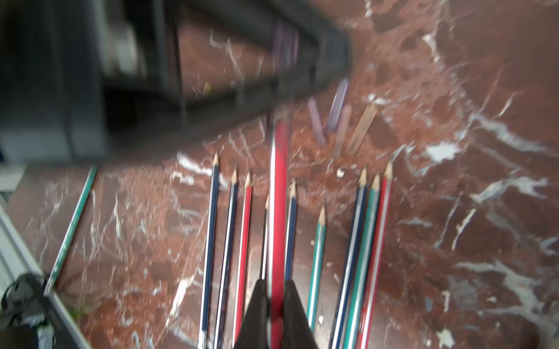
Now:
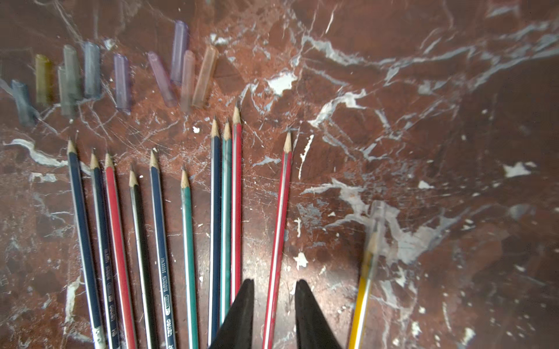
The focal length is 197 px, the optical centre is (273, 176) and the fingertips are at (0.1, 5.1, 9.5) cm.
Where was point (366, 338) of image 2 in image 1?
out of view
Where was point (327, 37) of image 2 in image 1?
[500, 120]
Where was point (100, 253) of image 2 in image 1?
[224, 261]
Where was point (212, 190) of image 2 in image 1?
[353, 235]
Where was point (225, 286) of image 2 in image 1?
[353, 338]
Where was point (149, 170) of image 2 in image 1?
[289, 198]
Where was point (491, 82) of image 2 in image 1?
out of view
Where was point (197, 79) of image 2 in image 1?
[353, 131]
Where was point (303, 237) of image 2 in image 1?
[451, 313]
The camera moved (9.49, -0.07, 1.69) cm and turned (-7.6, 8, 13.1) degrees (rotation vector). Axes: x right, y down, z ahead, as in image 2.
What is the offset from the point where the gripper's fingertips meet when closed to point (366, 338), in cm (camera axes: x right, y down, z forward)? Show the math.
Same point in image 1: out of view, so can't triangulate
Estimated depth: about 13.3 cm
Right of the camera: about 6.3 cm
Down from the camera: about 10.2 cm
Offset = (right, down, depth) - fingertips = (6.3, 10.2, 13.3) - (0.1, 5.1, 9.5) = (6.2, 5.1, 3.8) cm
Between the fingers? no
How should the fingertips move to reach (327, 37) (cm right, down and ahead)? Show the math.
Same point in image 1: (500, 120)
Lens distortion: small
Without the rotation = (500, 120) rotated by (7.6, -8, -13.1) degrees = (436, 56)
Disparity in x = 436 - 327 = 109 px
Pixels from centre = 436 - 273 = 163 px
Depth = (focal length * move right - pixels from centre * move ahead) / disparity = (197 * 9.49 - 163 * 1.69) / 109 = (1869.53 - 275.47) / 109 = 1594.06 / 109 = 14.6 cm
Right of the camera: about 4.0 cm
Down from the camera: about -9.6 cm
Offset = (right, down, depth) - fingertips = (4.0, -9.6, 14.6) - (0.1, 5.1, 9.5) = (3.9, -14.7, 5.1) cm
Between the fingers? no
